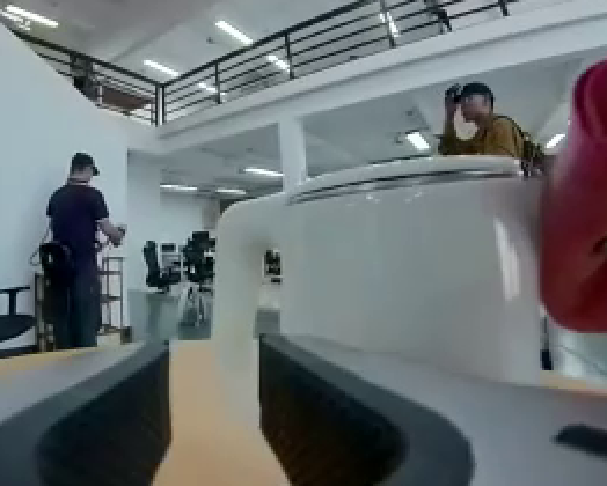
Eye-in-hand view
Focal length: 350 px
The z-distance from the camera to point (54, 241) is 1.9 m.
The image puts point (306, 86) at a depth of 4.0 m.
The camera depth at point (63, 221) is 2.0 m.
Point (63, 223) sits 2.0 m from the camera.
